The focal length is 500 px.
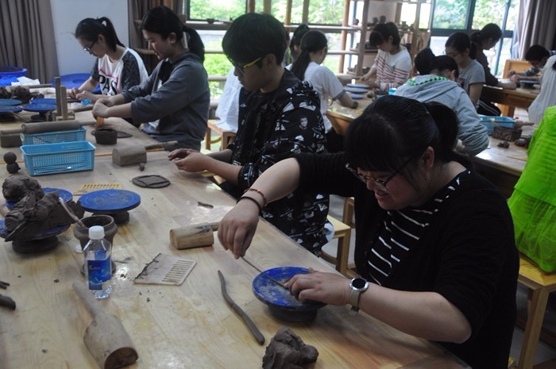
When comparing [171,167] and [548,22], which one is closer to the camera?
[171,167]

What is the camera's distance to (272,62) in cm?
201

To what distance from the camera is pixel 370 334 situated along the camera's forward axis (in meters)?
1.20

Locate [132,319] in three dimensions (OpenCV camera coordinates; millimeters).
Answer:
(-359, 333, 1230)

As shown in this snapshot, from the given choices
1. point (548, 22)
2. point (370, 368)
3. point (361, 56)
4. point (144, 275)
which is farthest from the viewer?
point (548, 22)

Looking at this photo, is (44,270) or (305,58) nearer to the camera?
(44,270)

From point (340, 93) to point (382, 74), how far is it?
2134mm

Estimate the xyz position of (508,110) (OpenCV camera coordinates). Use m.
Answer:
(3.40, -1.09, 7.35)

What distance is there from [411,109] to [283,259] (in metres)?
0.61

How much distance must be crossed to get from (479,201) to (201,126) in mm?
2186

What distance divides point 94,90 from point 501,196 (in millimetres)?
4041

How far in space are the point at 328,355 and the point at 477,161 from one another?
7.86 ft

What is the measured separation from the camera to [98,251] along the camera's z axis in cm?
135

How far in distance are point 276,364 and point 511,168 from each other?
95.0 inches

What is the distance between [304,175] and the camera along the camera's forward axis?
5.68 ft

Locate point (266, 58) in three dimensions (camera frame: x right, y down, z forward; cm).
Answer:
(-5, -50, 198)

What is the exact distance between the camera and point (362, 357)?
1123 millimetres

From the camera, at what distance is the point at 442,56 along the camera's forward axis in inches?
136

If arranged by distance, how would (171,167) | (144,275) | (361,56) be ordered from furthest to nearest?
1. (361,56)
2. (171,167)
3. (144,275)

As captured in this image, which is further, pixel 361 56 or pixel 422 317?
pixel 361 56

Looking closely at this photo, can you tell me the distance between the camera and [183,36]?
120 inches

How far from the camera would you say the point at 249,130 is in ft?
7.19

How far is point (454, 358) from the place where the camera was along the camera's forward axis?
1143mm
